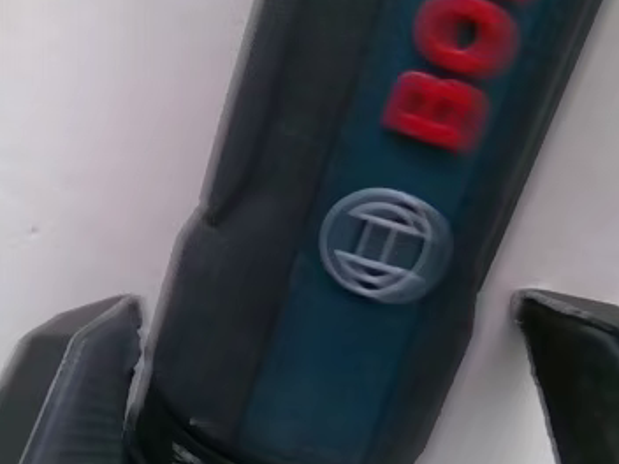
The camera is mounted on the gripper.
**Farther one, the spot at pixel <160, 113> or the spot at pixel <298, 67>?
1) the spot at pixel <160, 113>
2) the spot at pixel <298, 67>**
1

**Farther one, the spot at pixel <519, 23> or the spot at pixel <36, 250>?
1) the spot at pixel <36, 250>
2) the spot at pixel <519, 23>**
1

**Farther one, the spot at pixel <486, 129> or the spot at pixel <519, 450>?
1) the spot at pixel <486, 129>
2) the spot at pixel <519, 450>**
2

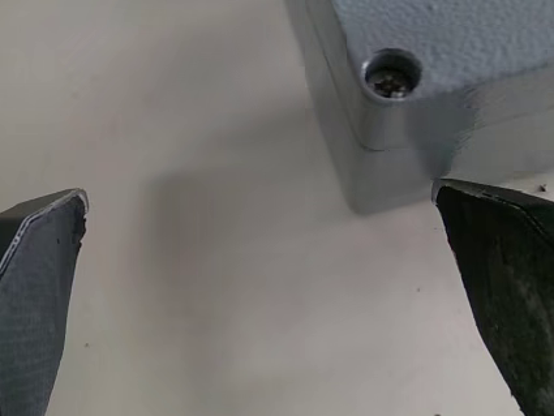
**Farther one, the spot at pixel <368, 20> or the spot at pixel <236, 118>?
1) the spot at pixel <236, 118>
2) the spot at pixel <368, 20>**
1

